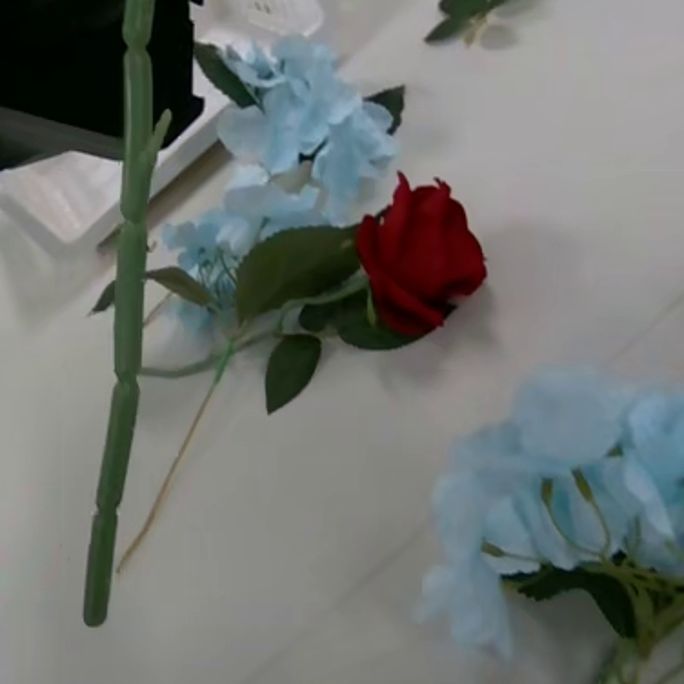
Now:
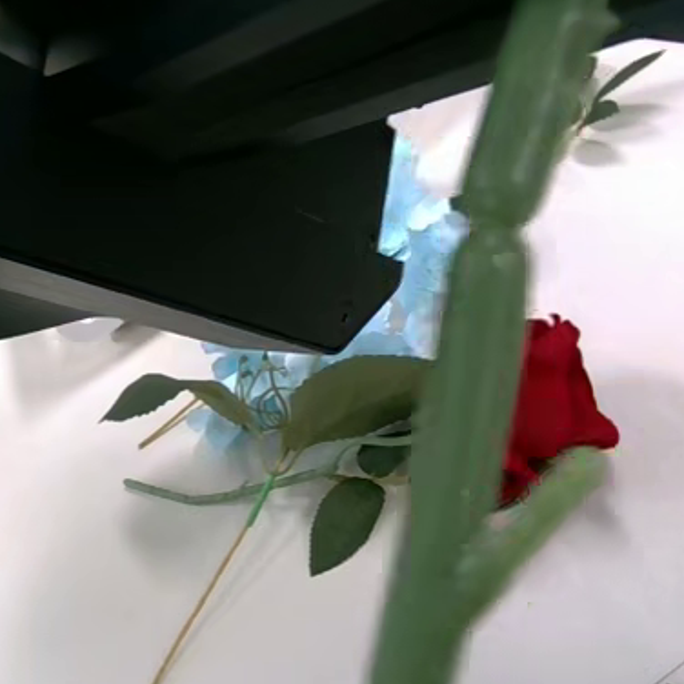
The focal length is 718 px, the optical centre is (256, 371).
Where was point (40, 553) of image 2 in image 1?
[54, 435]
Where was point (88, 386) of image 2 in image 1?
[79, 297]
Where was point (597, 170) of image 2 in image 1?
[497, 52]
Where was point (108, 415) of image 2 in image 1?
[95, 308]
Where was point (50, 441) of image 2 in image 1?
[51, 346]
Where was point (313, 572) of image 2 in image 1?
[269, 410]
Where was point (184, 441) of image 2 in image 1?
[163, 330]
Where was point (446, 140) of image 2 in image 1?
[373, 40]
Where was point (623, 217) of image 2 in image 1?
[515, 92]
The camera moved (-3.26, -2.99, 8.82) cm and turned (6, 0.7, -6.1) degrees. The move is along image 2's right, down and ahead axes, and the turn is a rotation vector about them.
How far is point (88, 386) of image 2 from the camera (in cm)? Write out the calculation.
In image 1: (79, 297)
Lens distortion: small
Without the rotation = (79, 297) rotated by (-6, -0.7, 6.1) degrees = (76, 353)
Parallax in y = 353 - 386 = -33 px
Pixels from centre = 353 - 371 = -18 px
Depth = (focal length * move down - pixels from centre * move ahead) / parallax = (718 * (-2.99) - (-18) * 8.82) / (-33) = (-2146.82 - (-158.76)) / (-33) = -1988.06 / (-33) = 60.2 cm
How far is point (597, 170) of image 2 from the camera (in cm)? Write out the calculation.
In image 1: (497, 52)
Lens distortion: small
Without the rotation = (497, 52) rotated by (-6, -0.7, 6.1) degrees = (506, 165)
Parallax in x = 506 - 597 = -91 px
Pixels from centre = 506 - 256 = 250 px
Depth = (focal length * move right - pixels from centre * move ahead) / parallax = (718 * (-3.26) - 250 * 8.82) / (-91) = (-2340.68 - 2205) / (-91) = -4545.68 / (-91) = 50.0 cm
